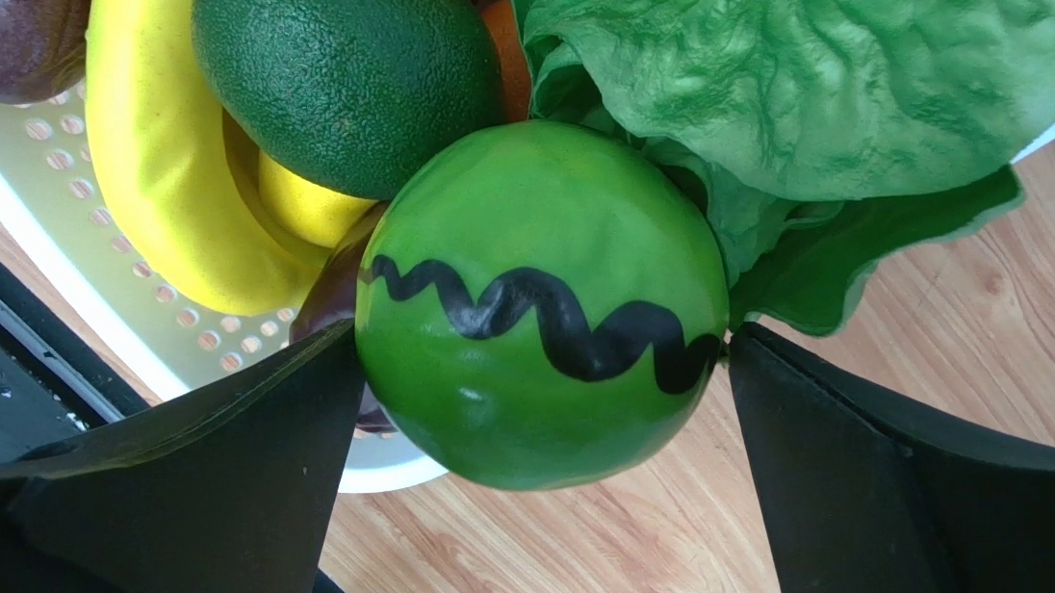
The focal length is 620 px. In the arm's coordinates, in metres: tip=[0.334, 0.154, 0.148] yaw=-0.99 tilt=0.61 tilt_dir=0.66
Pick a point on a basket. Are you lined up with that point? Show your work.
Basket: at (17, 145)
Where the gripper would land if it went straight down: (544, 332)
Offset right in the picture ≈ -0.179 m
Offset up in the picture ≈ 0.041 m
Picture right, in the arm's axes = (cos(yaw), sin(yaw)) = (cos(-0.99), sin(-0.99)) = (0.549, -0.836)
Picture up, in the arm's axes = (-sin(yaw), cos(yaw)) = (0.836, 0.549)
Move = offset right * picture right + offset up * picture up = -0.179 * (0.549, -0.836) + 0.041 * (0.836, 0.549) = (-0.064, 0.172) m
Target = tip + move = (0.334, 0.154) + (-0.064, 0.172) = (0.270, 0.326) m
Distance to move = sqrt((-0.064)^2 + 0.172^2) = 0.184 m
Lined up (within 0.02 m)? 0.184 >= 0.02, so no
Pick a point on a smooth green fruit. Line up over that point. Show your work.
Smooth green fruit: at (347, 49)
Where the gripper would land if it went straight down: (544, 332)
Offset right in the picture ≈ -0.044 m
Offset up in the picture ≈ 0.066 m
Picture right, in the arm's axes = (cos(yaw), sin(yaw)) = (cos(-0.99), sin(-0.99)) = (0.549, -0.836)
Picture up, in the arm's axes = (-sin(yaw), cos(yaw)) = (0.836, 0.549)
Move = offset right * picture right + offset up * picture up = -0.044 * (0.549, -0.836) + 0.066 * (0.836, 0.549) = (0.031, 0.073) m
Target = tip + move = (0.334, 0.154) + (0.031, 0.073) = (0.365, 0.227) m
Distance to move = sqrt(0.031^2 + 0.073^2) = 0.079 m
Lined up to begin with (within 0.02 m)? 0.079 >= 0.02, so no
